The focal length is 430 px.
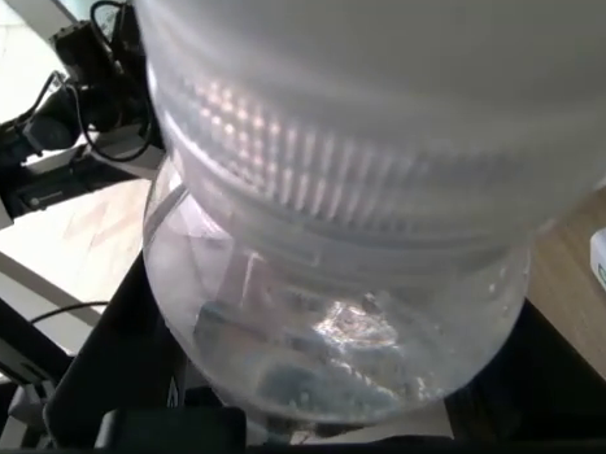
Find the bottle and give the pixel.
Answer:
[341, 227]

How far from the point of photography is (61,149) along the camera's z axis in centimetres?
50.5

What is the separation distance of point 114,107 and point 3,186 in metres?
0.204

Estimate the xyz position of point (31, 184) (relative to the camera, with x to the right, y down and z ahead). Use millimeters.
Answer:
(-367, -57, 538)

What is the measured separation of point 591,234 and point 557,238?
0.089 feet

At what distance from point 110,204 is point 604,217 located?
256.8 centimetres

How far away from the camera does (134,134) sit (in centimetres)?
50.0

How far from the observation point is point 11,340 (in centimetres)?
28.6

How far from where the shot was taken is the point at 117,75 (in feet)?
1.536

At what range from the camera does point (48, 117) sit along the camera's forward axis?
19.02 inches

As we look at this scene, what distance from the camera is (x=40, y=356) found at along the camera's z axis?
307mm

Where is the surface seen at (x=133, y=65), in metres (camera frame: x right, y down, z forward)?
(-0.196, -0.186, 0.468)

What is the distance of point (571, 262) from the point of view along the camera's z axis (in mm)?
421

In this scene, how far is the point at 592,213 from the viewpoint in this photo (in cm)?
44.1
